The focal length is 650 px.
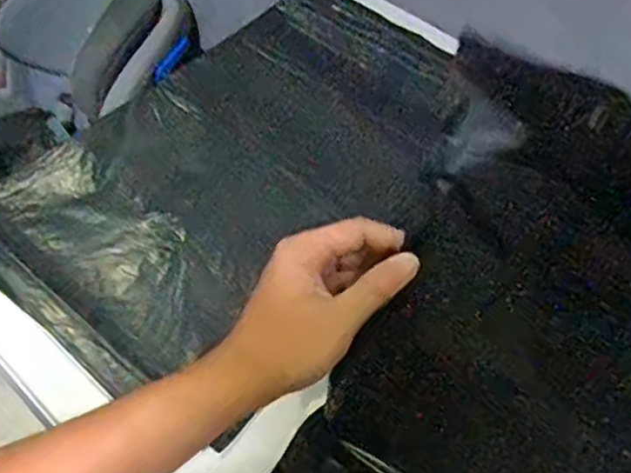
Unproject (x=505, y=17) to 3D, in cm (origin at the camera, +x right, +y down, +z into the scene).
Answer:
(18.6, -21.5, 63.5)

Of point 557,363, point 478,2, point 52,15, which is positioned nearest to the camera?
point 557,363

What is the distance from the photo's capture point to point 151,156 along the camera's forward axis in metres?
0.605

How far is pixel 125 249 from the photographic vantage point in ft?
1.818

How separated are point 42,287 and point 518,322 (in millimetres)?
368

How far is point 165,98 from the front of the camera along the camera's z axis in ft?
2.132

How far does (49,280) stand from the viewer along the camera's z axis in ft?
1.742

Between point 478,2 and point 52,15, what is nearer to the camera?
point 478,2

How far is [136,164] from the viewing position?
0.598 m

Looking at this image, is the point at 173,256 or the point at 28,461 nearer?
the point at 28,461

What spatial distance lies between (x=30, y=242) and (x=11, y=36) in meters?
0.824

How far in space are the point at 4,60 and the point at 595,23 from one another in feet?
3.475

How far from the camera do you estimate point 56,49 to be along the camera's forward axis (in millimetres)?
1285

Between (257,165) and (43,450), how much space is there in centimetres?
32.0

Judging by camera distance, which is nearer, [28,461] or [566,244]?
[28,461]

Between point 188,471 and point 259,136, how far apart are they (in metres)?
0.306

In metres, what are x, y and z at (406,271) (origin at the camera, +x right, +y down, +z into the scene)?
(0.053, 0.021, 0.380)

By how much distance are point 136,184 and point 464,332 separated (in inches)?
12.49

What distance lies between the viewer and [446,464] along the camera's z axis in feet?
1.495

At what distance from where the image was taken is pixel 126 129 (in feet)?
2.014

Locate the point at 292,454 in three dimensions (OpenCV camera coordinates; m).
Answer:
(-0.016, 0.156, 0.469)

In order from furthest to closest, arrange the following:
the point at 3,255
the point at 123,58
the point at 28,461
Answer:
the point at 123,58
the point at 3,255
the point at 28,461

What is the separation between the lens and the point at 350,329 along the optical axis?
1.246 feet
